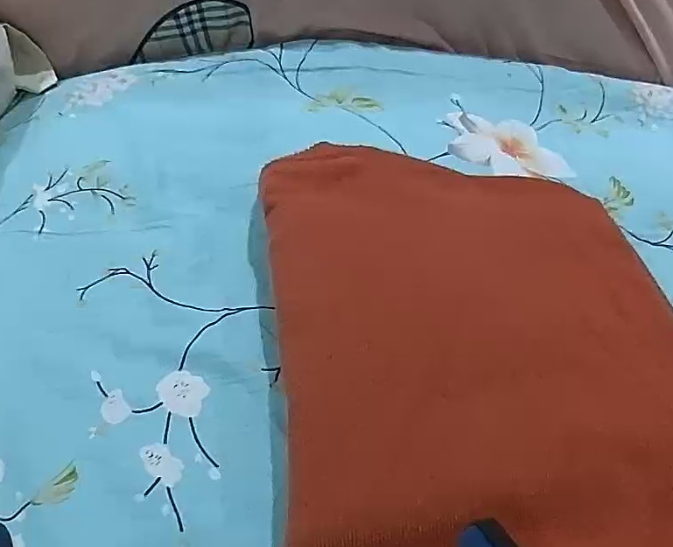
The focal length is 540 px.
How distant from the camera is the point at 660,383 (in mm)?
231

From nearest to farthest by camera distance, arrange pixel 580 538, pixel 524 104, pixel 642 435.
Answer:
1. pixel 580 538
2. pixel 642 435
3. pixel 524 104

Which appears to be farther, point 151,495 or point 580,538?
point 151,495

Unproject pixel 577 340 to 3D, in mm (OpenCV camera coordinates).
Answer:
(120, 28, 247)

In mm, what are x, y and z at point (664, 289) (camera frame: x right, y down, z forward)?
(234, 0, 332)

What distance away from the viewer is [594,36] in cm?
49.3

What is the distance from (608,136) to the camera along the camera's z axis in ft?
1.500

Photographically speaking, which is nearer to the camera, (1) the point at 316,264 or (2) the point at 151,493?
(2) the point at 151,493

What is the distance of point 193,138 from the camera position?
0.423 meters

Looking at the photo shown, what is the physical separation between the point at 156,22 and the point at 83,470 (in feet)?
1.526

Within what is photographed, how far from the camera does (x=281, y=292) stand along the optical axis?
0.266 metres

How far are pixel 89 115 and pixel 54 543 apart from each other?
399 mm

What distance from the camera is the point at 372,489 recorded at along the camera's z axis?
0.617ft

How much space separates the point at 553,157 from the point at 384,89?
159 millimetres

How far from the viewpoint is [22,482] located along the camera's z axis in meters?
0.211

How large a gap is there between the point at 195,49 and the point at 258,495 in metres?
0.476

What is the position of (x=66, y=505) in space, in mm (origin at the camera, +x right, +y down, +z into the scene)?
(-120, 103, 205)

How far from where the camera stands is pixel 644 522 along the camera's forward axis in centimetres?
17.7

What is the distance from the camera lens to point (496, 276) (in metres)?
0.278

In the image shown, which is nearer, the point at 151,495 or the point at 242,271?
the point at 151,495

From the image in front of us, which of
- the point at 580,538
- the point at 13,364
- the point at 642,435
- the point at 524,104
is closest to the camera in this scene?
the point at 580,538

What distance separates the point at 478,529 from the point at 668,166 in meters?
0.452

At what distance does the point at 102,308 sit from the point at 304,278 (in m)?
0.129
